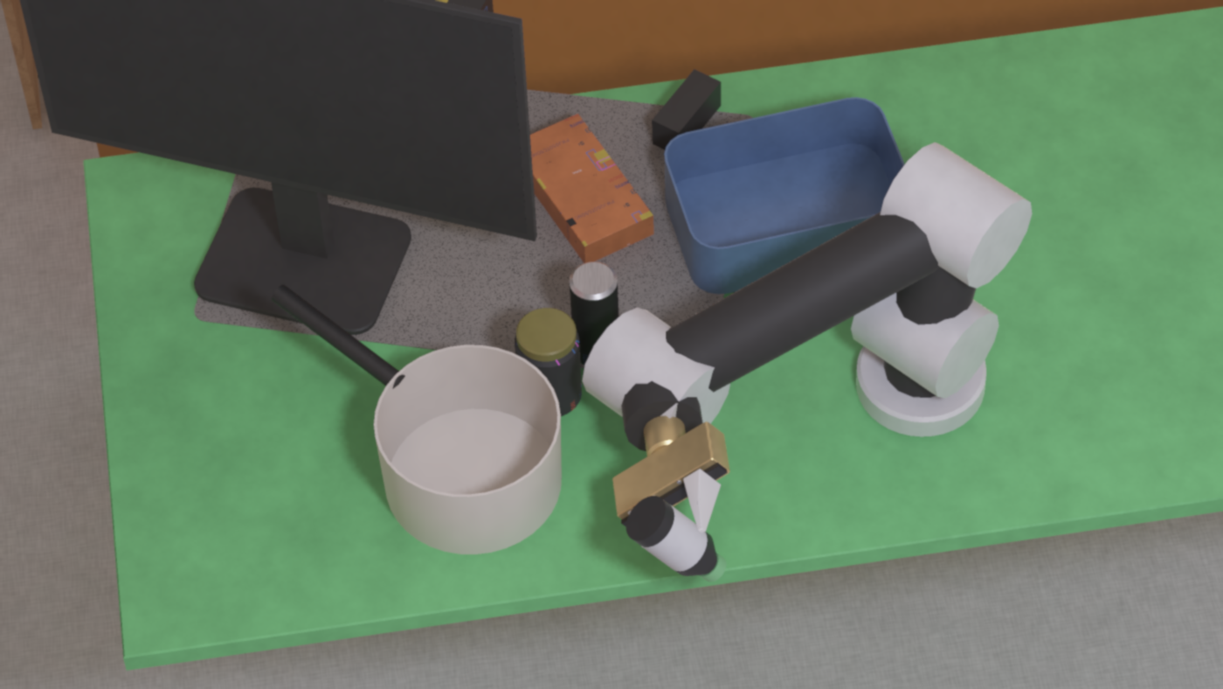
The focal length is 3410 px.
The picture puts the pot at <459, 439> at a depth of 378 cm.
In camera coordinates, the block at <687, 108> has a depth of 400 cm.
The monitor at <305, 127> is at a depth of 372 cm.
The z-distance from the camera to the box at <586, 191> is 394 cm.
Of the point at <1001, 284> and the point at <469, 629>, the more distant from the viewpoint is the point at <469, 629>.
